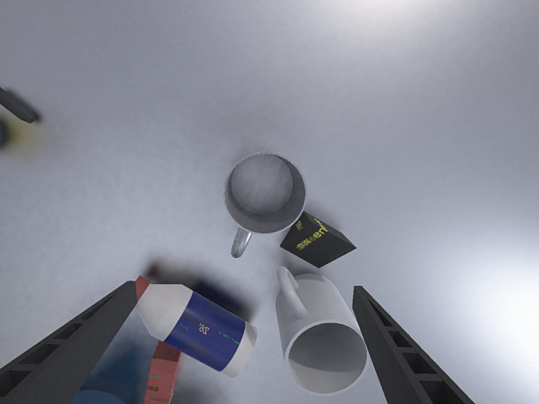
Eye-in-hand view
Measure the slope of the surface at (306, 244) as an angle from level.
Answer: Roughly 46°
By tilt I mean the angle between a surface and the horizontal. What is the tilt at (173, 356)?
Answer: Roughly 90°
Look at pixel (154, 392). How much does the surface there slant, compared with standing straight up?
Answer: Roughly 90°
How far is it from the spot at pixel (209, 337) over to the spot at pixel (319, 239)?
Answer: Roughly 14.2cm
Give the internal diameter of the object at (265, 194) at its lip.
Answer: Roughly 6.7cm
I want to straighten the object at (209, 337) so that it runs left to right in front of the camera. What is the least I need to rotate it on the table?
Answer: Roughly 34°
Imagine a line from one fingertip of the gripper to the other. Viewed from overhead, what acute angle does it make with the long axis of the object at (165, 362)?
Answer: Roughly 78°
